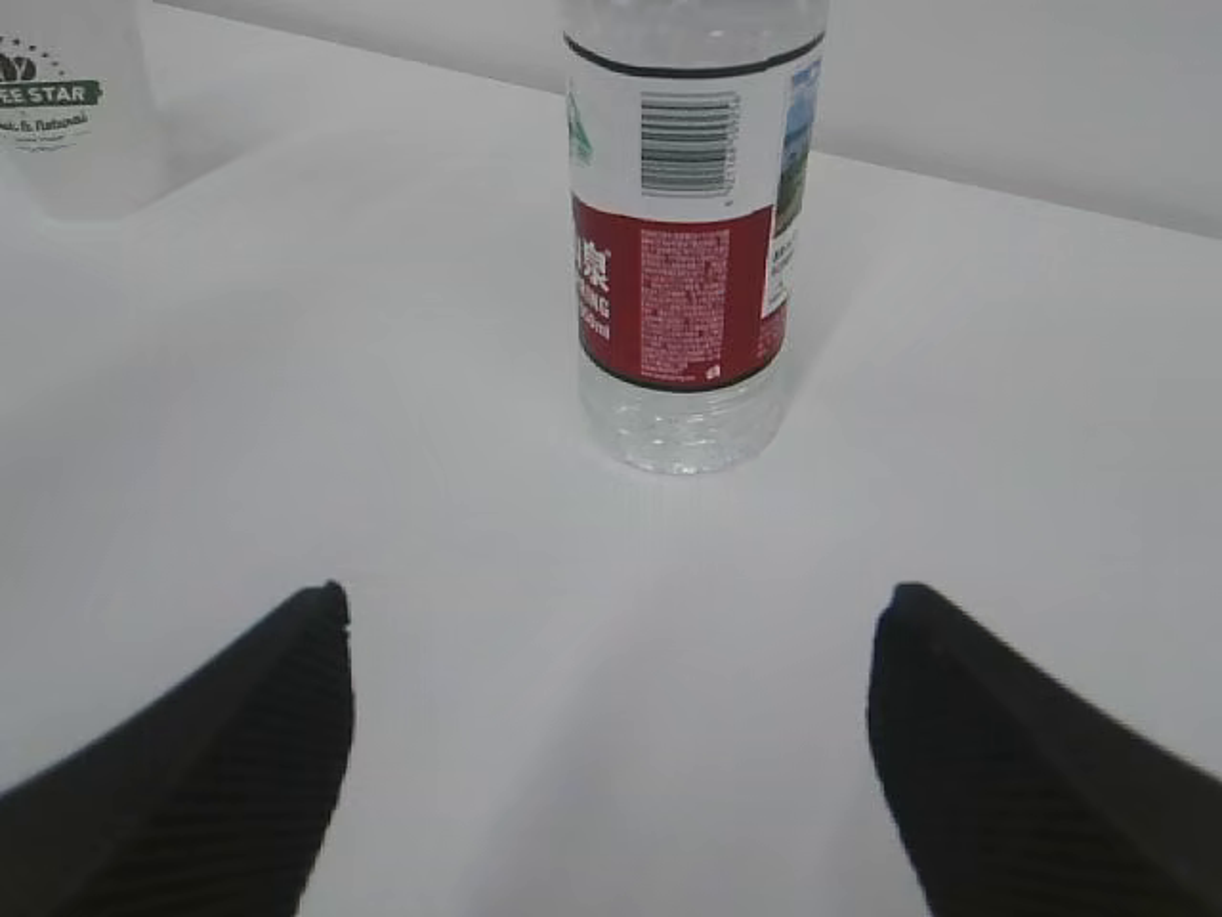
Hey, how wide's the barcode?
2.1 cm

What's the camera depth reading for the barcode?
21.3 cm

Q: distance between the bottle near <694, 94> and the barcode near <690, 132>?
0.9 cm

